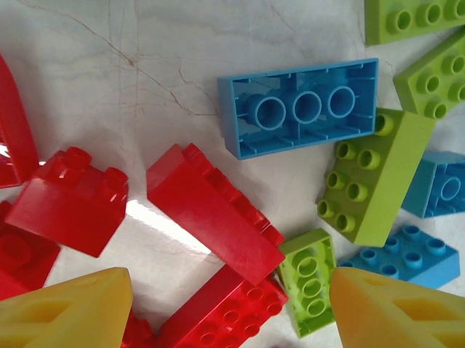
hand lined up w/ the lime brick at x=368, y=180 to within 30mm?
no

hand lined up w/ the blue brick at x=281, y=110 to within 23mm?
no

Determine the axial distance between the fingertips and the blue brick at x=281, y=110. [mm] A rough figure will do.
roughly 43mm

Check whether the small blue lego at x=437, y=190 lies right of the TCP.
yes

How much further along its pointing direction must the tool tip go to reach the level of the small blue lego at x=437, y=190 (mm)? A rough figure will do.
roughly 63mm

